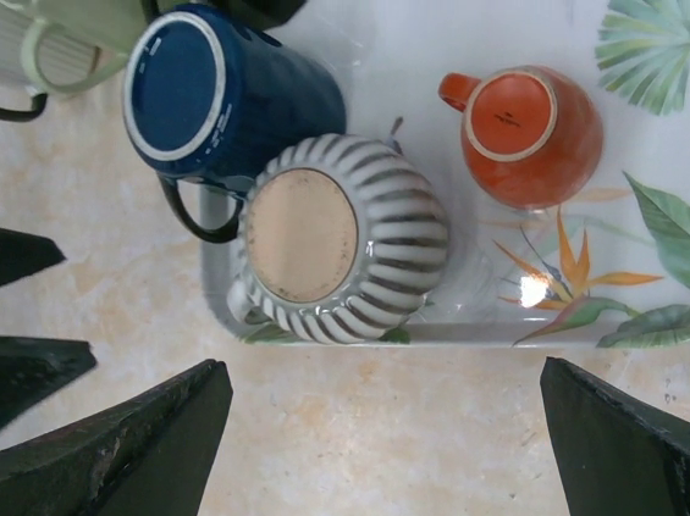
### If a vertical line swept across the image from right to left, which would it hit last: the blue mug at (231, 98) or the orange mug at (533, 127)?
The blue mug

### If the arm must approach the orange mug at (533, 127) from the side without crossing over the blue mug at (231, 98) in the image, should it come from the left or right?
Right

